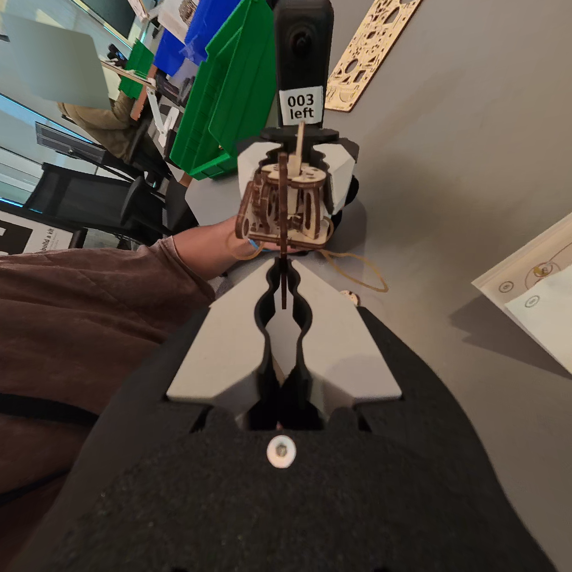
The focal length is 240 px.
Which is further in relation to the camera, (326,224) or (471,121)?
(471,121)

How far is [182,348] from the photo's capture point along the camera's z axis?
78 mm

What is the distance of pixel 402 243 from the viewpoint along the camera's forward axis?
231mm

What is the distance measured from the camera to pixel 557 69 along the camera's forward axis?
18.1 centimetres

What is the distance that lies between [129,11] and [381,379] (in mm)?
4063

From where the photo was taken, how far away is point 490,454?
0.513ft

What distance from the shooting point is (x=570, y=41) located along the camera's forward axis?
0.179 metres

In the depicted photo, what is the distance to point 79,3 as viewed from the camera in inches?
119.92

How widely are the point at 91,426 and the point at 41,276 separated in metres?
0.188

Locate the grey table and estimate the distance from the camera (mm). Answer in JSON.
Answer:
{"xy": [464, 155], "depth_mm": 212}

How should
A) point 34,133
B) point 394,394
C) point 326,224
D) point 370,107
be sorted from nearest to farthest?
point 394,394 → point 326,224 → point 370,107 → point 34,133

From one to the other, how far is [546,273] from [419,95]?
0.800 feet

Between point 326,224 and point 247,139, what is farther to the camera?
point 247,139

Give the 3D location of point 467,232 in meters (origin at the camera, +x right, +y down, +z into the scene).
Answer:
(0.148, -0.044, 0.196)

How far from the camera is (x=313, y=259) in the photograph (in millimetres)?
306

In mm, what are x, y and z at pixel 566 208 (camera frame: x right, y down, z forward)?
(187, -51, 160)

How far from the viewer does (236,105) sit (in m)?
0.427

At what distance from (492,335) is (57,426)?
0.379m
